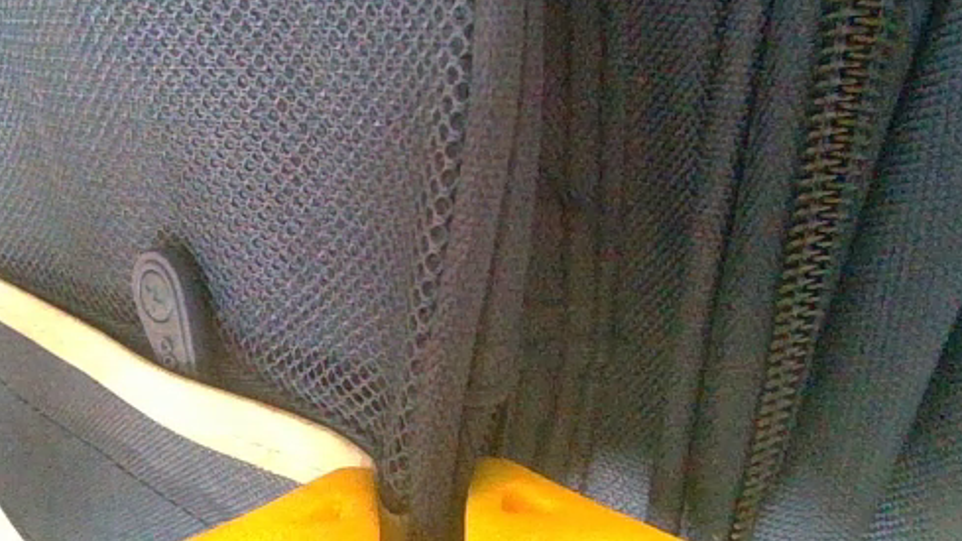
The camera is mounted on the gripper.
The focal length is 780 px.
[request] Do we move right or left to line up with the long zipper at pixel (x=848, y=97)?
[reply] Right.
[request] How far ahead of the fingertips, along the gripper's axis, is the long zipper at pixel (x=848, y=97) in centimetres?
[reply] About 0.6 cm along the axis.
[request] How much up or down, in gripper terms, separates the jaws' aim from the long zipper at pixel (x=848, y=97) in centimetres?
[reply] Move 4.9 cm up.
